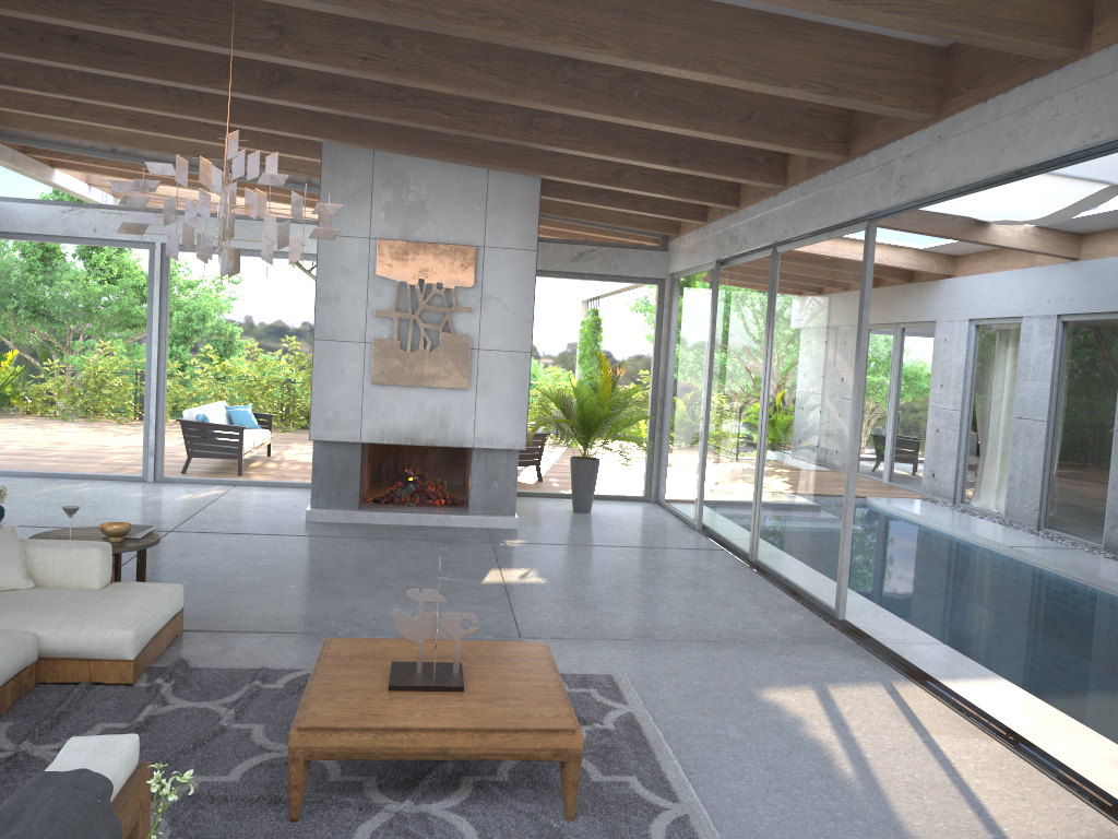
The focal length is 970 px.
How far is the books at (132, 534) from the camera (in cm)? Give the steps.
Opposite edges: (107, 539), (155, 526)
Actual span ≈ 30.8 cm
Span in the image = √((155 − 107)² + (539 − 526)²) = 50 px
Distance from the camera = focal length × actual span / span in the image = 970 × 30.8 / 50 = 597.5 cm
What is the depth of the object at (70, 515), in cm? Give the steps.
Opposite edges: (75, 505), (67, 539)
Actual span ≈ 20.2 cm
Span in the image = √((75 − 67)² + (539 − 505)²) = 35 px
Distance from the camera = focal length × actual span / span in the image = 970 × 20.2 / 35 = 559.8 cm
